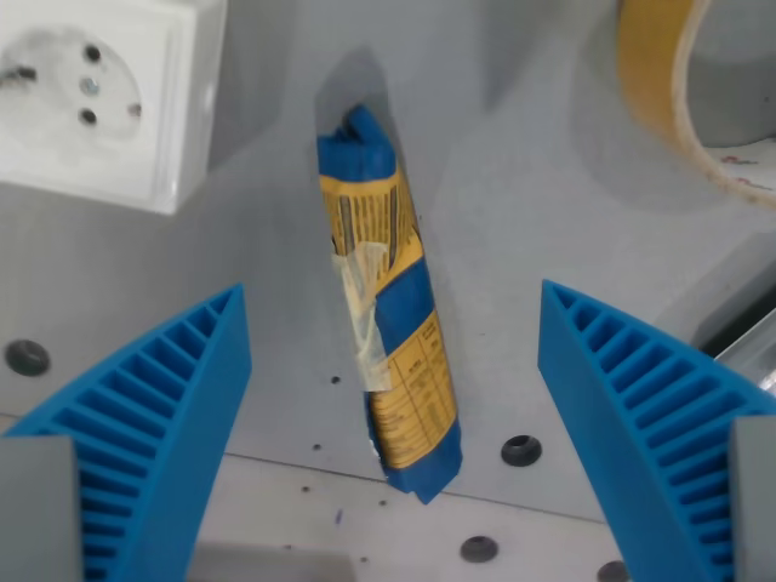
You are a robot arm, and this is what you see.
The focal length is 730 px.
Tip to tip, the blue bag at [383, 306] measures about 0.154 meters.
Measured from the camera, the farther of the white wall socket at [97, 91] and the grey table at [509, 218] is the grey table.
